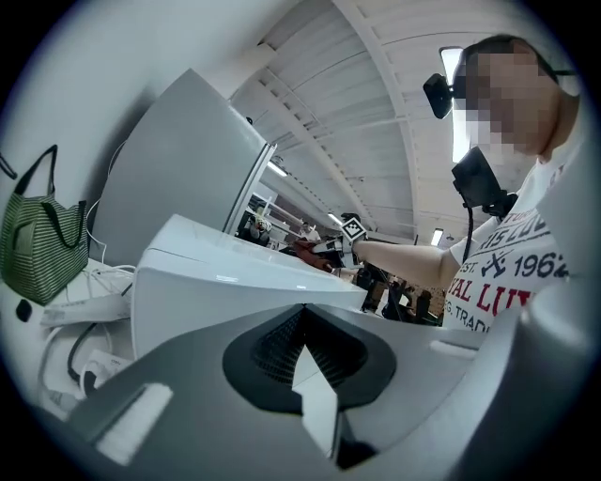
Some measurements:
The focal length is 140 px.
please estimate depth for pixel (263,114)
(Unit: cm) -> About 195.3 cm.
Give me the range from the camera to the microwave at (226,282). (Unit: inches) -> 3.7 in, roughly.
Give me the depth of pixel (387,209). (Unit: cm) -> I'd say 346.8 cm.
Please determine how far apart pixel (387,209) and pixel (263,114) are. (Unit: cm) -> 362.2 cm
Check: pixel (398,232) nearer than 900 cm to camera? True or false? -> True
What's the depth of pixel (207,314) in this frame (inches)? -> Pixel (207,314) sits about 3.4 in away.
